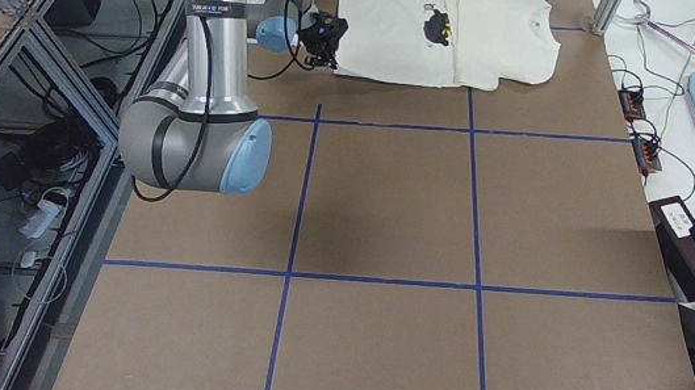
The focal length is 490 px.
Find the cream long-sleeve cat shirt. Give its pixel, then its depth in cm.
(413, 29), 145.3 cm
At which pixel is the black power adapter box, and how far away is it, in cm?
(675, 214), 114.6 cm
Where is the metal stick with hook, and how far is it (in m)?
(645, 19), 1.632 m
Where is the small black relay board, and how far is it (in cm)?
(632, 101), 138.2 cm
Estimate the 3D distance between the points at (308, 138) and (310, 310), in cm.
42.6
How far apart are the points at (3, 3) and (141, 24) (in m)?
1.00
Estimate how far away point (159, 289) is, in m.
1.01
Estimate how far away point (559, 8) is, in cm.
151.3
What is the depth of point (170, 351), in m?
0.94
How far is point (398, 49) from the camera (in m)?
1.42
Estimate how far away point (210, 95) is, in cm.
69.3
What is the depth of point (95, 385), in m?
0.91
